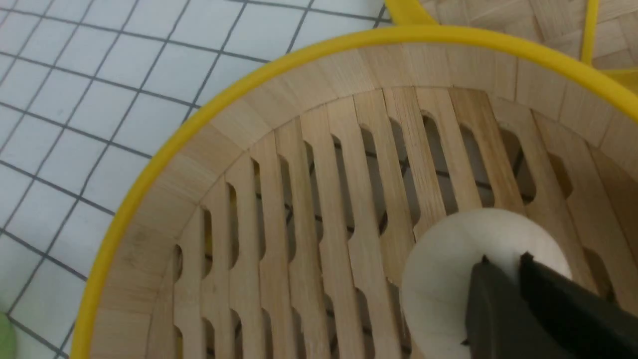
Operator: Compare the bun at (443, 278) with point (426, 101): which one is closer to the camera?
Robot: bun at (443, 278)
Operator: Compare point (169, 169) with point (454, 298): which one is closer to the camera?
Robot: point (454, 298)
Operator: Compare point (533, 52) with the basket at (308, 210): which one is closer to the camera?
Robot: point (533, 52)
